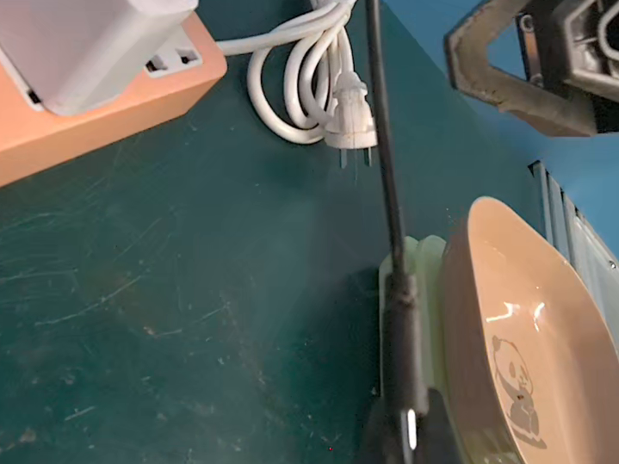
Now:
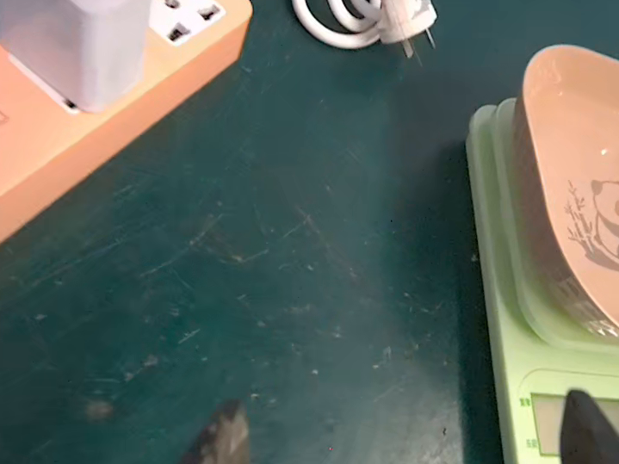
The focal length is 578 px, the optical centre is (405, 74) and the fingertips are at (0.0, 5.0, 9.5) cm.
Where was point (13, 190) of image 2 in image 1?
out of view
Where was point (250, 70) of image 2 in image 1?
[195, 128]
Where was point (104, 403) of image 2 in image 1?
out of view
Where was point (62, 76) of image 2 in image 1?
[40, 63]
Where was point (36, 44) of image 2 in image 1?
[23, 20]
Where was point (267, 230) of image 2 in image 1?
[184, 306]
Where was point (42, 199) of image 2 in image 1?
out of view
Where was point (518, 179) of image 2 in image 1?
[451, 320]
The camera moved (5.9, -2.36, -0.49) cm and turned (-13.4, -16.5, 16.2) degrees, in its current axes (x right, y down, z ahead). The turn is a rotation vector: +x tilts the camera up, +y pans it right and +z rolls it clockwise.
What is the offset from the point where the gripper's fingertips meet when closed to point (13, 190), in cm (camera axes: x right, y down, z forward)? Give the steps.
In image 1: out of view, so can't triangulate
Depth by eye ≈ 18.3 cm
Right of the camera ≈ -12.4 cm
Down from the camera ≈ 3.4 cm
From the fingertips = (right, down, depth) − fingertips = (-12.4, 3.4, 18.3) − (0.0, 5.0, 9.5) = (-12.4, -1.6, 8.8) cm
If I closed now, would that point be between the fingertips? no
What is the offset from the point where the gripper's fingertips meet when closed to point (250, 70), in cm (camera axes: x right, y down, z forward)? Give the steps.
In image 1: (195, 128)
Lens distortion: small
Without the rotation = (195, 128) rotated by (13.4, 16.5, -16.2) degrees = (372, 24)
Shift in x = 372 − 250 = 122 px
Pixels from centre = 372 − 405 = -33 px
Depth = (focal length × move right − pixels from centre × move ahead) ÷ shift = (578 × 5.9 − (-33) × (-0.49)) ÷ 122 = (3410.2 − 16.17) ÷ 122 = 3394.03 ÷ 122 = 27.8 cm
Right of the camera = (x − centre x) × depth ÷ focal length = (250 − 405) × 27.8 ÷ 578 = -7.5 cm
Down from the camera = (y − centre y) × depth ÷ focal length = (70 − 74) × 27.8 ÷ 578 = -0.2 cm
From the fingertips = (right, down, depth) − fingertips = (-7.5, -0.2, 27.8) − (0.0, 5.0, 9.5) = (-7.5, -5.2, 18.3) cm
If I closed now, would that point be between the fingertips? no
